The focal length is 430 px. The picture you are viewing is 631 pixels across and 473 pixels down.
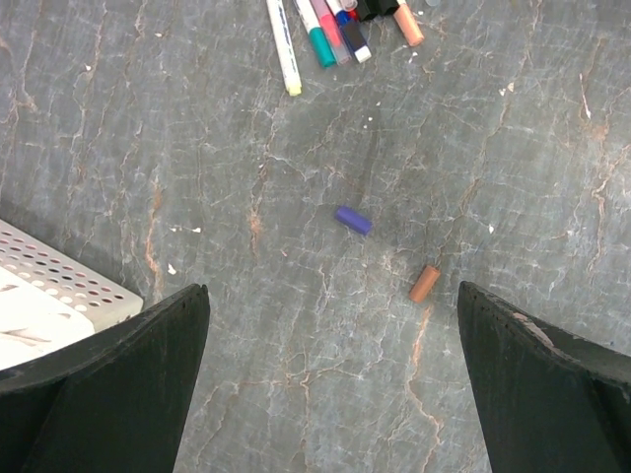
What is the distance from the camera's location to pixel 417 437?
1.200 ft

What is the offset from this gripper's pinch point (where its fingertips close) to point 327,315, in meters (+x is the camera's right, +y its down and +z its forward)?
(0.006, 0.051, 0.226)

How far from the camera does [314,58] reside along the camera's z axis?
355 mm

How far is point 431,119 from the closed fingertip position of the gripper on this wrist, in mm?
235

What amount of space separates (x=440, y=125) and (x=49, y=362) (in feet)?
1.03

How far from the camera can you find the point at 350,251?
364mm

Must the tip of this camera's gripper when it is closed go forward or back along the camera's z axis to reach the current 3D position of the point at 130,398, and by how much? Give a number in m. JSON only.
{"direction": "back", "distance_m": 0.056}

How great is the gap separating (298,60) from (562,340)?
0.33 metres

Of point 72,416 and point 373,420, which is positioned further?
point 373,420

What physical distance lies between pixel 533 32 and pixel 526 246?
16.3 centimetres

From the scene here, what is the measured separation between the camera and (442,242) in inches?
13.54

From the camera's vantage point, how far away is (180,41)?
38.3 centimetres

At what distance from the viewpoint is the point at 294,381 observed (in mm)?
390

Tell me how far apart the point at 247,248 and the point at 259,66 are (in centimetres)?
15.9

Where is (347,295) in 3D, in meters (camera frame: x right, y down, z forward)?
(0.028, 0.051, 0.369)

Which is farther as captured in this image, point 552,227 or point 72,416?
point 552,227

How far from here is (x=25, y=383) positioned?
0.228 ft

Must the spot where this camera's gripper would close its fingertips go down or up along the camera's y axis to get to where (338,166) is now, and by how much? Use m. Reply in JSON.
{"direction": "up", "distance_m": 0.078}

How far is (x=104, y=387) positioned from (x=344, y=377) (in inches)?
12.47

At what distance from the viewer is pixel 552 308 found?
1.074 ft

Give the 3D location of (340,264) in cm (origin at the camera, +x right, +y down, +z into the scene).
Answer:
(2.2, 2.4, 36.7)

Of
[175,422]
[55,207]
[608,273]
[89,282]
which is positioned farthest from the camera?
[55,207]

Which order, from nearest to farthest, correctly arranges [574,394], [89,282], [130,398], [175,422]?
[574,394] < [130,398] < [175,422] < [89,282]

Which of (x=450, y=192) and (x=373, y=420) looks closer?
(x=450, y=192)

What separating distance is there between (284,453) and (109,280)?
0.781ft

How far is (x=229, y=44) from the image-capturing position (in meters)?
0.37

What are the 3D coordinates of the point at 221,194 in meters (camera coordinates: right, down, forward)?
(-0.084, -0.038, 0.389)
